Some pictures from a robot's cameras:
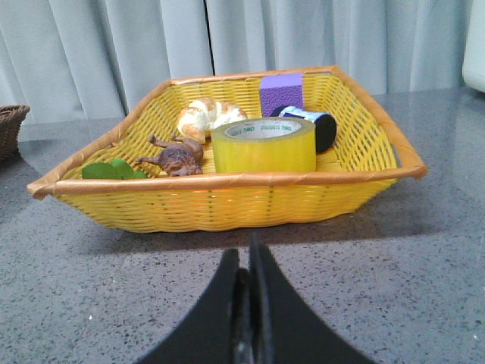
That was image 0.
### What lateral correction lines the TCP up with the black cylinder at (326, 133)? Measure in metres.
0.097m to the right

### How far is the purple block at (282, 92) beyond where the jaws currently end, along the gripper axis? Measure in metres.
around 0.430m

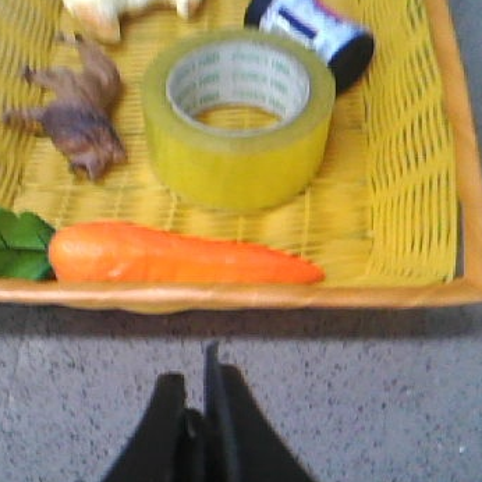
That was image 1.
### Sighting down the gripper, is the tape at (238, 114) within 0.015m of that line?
nope

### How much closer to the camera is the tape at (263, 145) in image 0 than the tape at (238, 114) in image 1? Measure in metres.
0.099m

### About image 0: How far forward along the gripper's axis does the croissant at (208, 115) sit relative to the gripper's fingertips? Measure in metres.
around 0.415m

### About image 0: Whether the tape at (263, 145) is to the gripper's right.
yep

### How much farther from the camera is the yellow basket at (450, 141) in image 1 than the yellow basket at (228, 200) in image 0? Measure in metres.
0.077m

